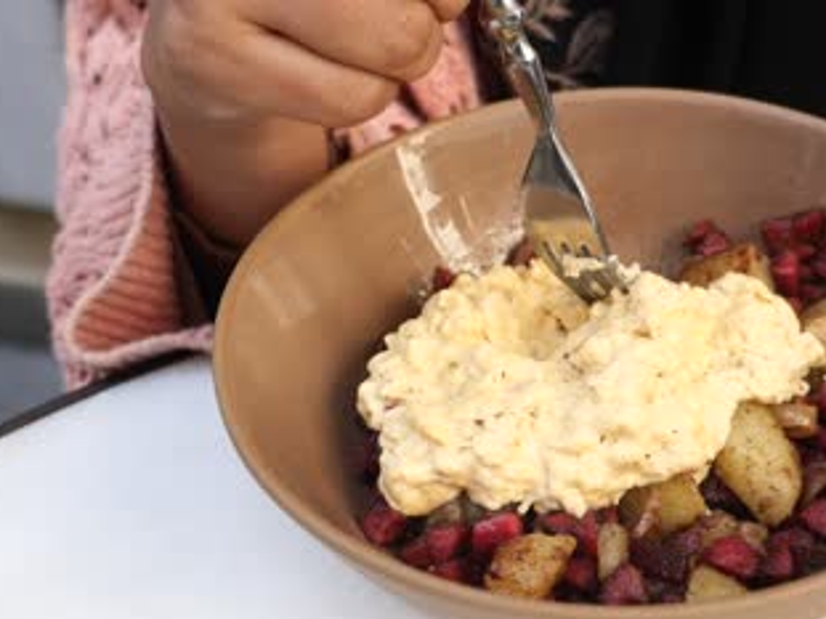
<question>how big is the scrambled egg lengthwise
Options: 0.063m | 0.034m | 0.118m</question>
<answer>0.118m</answer>
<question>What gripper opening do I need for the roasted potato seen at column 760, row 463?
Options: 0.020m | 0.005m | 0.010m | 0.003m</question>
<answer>0.020m</answer>
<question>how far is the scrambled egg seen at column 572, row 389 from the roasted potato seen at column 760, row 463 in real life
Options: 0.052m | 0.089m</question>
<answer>0.052m</answer>
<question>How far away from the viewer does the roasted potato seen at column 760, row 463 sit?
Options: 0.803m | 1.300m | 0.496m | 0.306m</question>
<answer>0.496m</answer>
